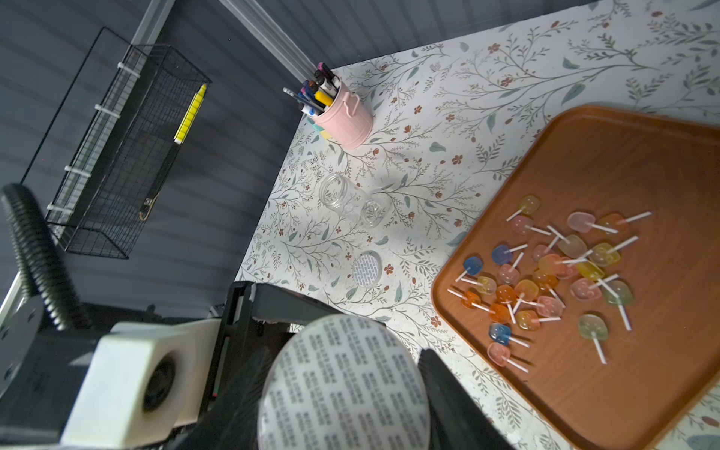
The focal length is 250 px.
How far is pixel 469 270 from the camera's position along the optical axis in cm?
34.1

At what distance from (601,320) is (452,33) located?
1.632 ft

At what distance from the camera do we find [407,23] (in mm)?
517

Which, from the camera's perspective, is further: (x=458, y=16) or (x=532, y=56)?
(x=458, y=16)

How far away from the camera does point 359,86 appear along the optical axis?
63.0 cm

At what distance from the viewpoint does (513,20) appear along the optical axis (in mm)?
424

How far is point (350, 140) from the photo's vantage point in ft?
1.802

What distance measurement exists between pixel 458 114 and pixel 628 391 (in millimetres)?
380

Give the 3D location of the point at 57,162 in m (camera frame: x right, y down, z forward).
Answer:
(-0.552, -0.103, 0.476)

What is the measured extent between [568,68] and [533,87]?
40 mm

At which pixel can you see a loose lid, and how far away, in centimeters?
(366, 268), 44.5 centimeters

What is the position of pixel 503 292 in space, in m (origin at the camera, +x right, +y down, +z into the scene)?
(0.192, 0.082, 0.311)

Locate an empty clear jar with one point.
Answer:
(351, 201)

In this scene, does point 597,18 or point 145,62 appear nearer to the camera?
point 597,18

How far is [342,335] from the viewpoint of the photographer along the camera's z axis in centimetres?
7.5

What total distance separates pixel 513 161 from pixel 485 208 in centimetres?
7.2

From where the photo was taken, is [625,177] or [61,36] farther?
[61,36]

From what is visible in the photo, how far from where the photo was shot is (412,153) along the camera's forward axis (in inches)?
18.41

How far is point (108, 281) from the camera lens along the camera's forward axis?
0.573 meters
